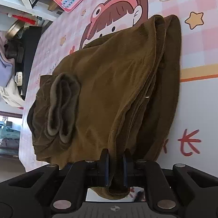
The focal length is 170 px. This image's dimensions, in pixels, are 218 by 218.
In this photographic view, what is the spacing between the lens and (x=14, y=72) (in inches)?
30.85

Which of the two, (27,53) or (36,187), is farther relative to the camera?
(27,53)

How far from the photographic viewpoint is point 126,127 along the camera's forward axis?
0.476 ft

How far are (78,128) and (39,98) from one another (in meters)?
0.14

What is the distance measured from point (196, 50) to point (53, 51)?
0.49 meters

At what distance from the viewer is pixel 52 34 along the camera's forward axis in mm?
598

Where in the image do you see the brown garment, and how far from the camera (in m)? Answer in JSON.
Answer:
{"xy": [115, 85], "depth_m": 0.234}

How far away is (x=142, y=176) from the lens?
90mm

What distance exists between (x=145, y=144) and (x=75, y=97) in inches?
7.18

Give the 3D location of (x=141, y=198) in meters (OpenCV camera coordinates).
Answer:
(0.037, 0.104, 0.183)

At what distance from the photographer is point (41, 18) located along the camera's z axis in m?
0.71

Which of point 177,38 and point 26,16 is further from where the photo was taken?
point 26,16

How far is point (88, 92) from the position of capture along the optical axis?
0.28 meters

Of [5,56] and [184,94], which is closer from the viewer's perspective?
[184,94]

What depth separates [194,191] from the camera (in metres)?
0.06

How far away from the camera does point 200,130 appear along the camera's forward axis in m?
0.15

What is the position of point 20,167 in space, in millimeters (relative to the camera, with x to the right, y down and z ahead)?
(-1004, 662, 1753)

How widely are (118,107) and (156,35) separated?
10.0 centimetres
